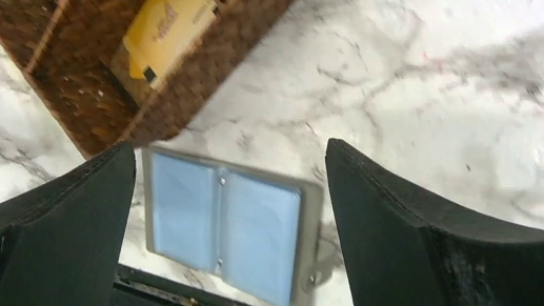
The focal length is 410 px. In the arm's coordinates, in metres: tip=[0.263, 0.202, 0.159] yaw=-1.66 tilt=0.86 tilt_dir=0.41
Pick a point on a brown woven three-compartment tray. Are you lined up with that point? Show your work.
Brown woven three-compartment tray: pixel (59, 28)
Where the gripper would land if it went straight down: (342, 95)
Error right in the image ≈ -0.176 m
Error up in the image ≈ 0.047 m
Image right, in the arm's axes = (cos(yaw), sin(yaw)) = (cos(-1.66), sin(-1.66)) = (-0.089, -0.996)
Image up, in the arm's axes = (-sin(yaw), cos(yaw)) = (0.996, -0.089)
Move = error right × image right + error up × image up = -0.176 × (-0.089, -0.996) + 0.047 × (0.996, -0.089) = (0.062, 0.171) m
New position = tip + move = (0.263, 0.202) + (0.062, 0.171) = (0.325, 0.373) m
Distance to move = √(0.062² + 0.171²) = 0.182 m
Lined up (within 0.02 m)? 0.182 ≥ 0.02, so no
